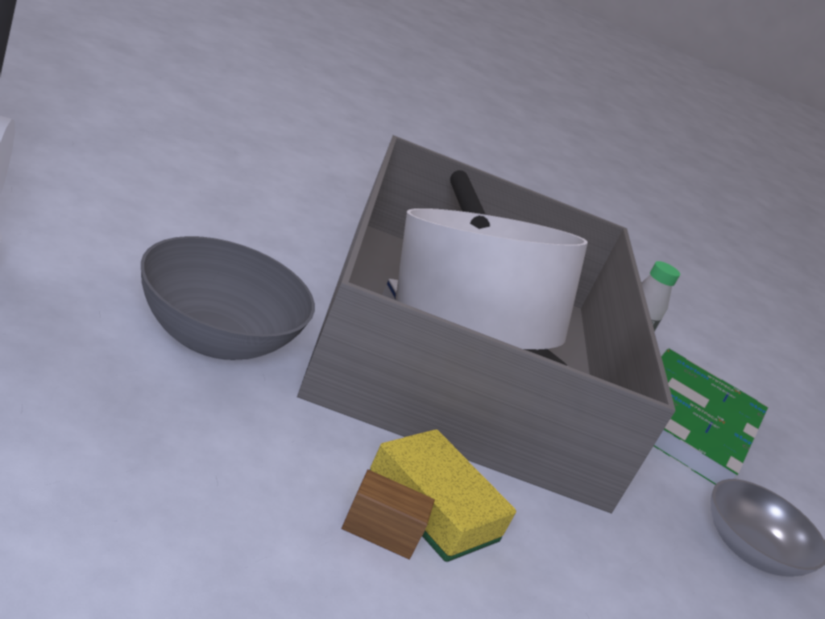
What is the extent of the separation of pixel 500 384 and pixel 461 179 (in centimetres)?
35.8

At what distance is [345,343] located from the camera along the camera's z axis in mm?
843

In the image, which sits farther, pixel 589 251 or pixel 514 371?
pixel 589 251

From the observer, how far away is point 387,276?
112.7 centimetres

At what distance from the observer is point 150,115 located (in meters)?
1.267

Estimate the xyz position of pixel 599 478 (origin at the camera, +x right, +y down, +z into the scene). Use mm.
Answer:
(164, 148, 883)

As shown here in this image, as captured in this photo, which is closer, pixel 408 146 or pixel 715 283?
pixel 408 146

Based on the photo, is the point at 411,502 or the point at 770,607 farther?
the point at 770,607

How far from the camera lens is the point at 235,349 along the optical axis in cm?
83.4

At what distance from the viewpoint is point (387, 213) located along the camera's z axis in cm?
121.2

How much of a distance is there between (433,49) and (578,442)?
4.580ft

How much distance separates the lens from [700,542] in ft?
2.994

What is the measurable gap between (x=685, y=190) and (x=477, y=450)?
3.824 ft

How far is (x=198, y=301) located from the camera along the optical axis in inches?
36.62

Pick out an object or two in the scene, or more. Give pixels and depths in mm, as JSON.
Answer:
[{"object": "book", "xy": [707, 421], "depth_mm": 1070}, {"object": "block", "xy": [388, 514], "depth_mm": 735}]

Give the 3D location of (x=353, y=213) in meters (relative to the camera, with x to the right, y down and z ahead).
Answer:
(-0.073, -0.118, 1.242)

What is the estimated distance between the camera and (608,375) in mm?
1038

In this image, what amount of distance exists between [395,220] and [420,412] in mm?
400
